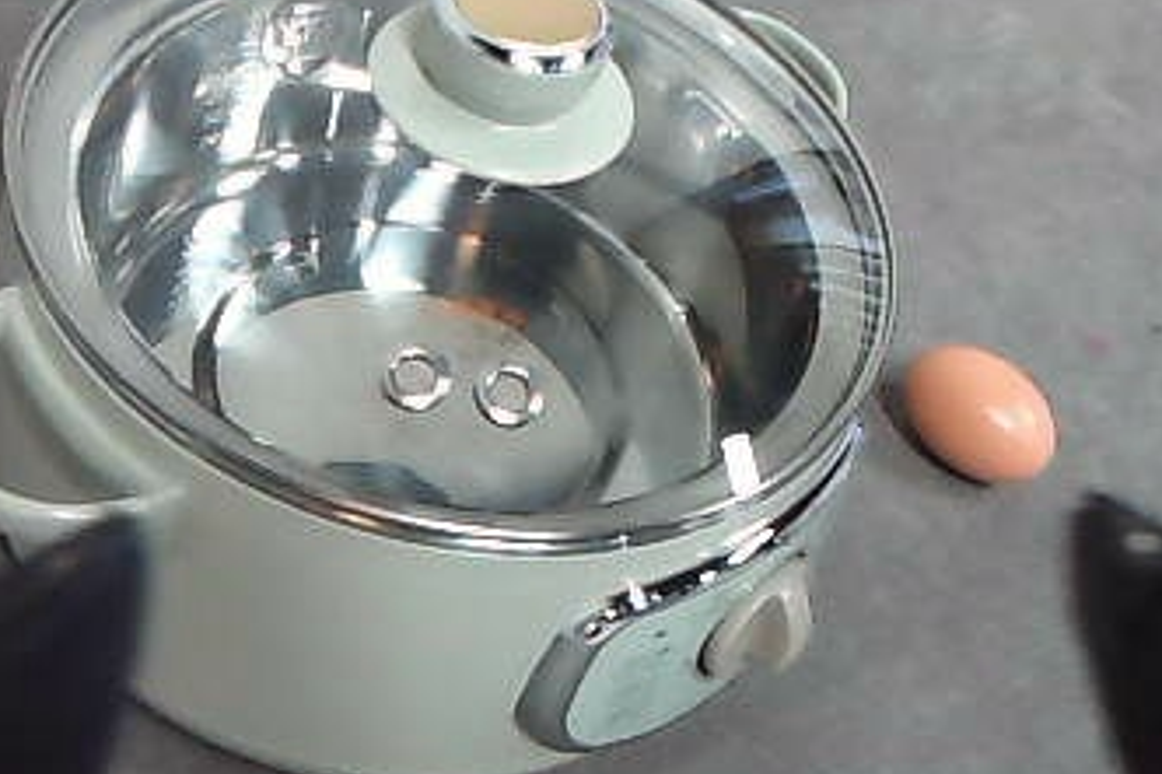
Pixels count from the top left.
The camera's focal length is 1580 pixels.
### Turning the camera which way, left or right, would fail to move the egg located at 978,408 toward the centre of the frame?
Left.

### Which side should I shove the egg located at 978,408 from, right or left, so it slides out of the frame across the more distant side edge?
Right.

